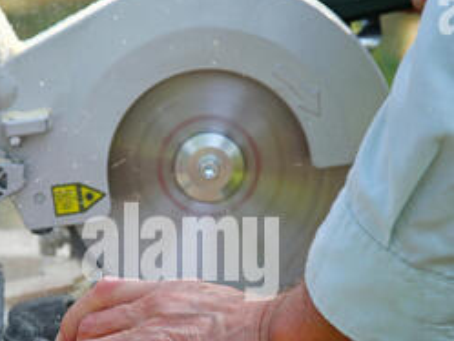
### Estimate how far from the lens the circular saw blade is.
134 cm.

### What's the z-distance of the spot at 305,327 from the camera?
107 cm.

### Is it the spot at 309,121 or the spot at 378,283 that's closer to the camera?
The spot at 378,283.

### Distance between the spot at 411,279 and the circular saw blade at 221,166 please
34 cm.

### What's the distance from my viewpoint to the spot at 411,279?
102 cm.

